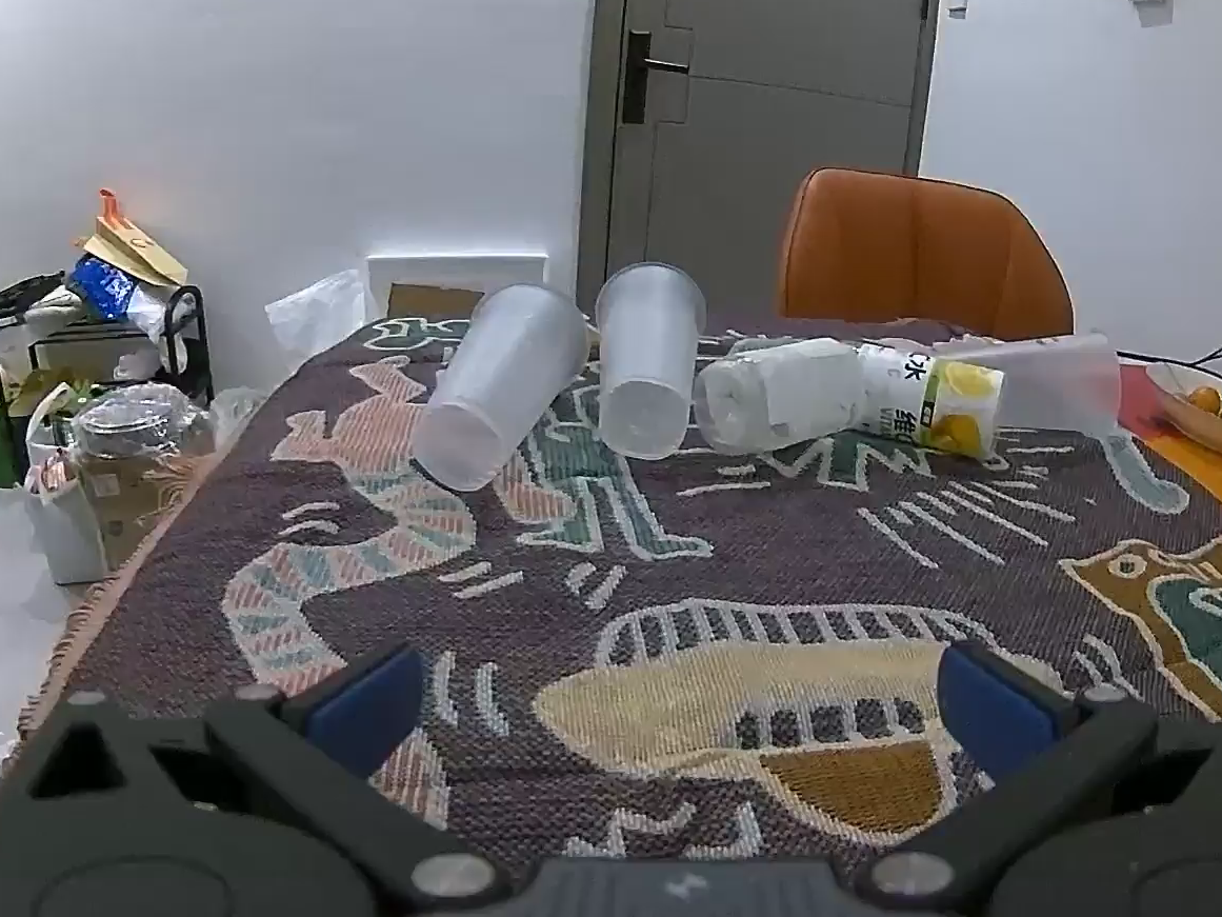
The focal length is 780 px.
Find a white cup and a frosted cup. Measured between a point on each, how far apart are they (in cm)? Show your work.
White cup: at (777, 393), depth ≈ 43.8 cm
Frosted cup: at (503, 401), depth ≈ 40.2 cm
Difference in the image plane ≈ 14.7 cm
Depth difference = 43.8 - 40.2 = 3.6 cm
Straight-line distance = √(difference in the image plane² + depth difference²) = √(14.7² + 3.6²) = 15.1 cm
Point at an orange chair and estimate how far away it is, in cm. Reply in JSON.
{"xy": [917, 253], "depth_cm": 103.4}
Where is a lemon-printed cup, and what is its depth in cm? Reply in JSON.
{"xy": [945, 393], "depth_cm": 47.5}
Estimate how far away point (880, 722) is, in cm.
27.9
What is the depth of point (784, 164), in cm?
183.1
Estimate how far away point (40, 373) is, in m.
1.517
